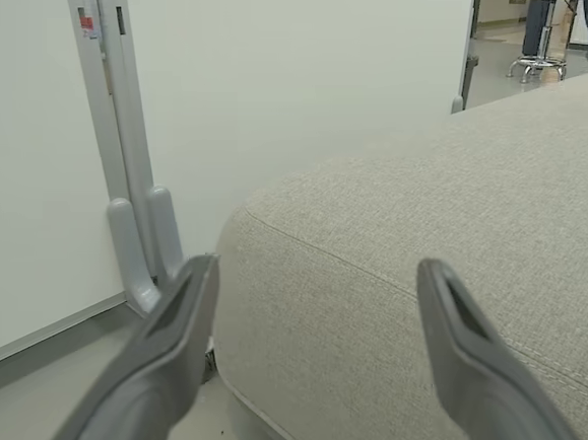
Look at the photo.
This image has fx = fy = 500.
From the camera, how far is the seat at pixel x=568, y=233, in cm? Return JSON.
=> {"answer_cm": 38.5}
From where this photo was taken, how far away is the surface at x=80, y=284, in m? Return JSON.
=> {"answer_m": 0.748}
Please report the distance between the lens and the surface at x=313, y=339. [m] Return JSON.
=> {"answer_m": 0.415}
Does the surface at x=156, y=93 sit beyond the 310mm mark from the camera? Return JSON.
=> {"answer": true}
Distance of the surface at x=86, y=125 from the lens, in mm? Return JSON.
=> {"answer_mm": 689}
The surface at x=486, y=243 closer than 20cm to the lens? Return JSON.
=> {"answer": false}
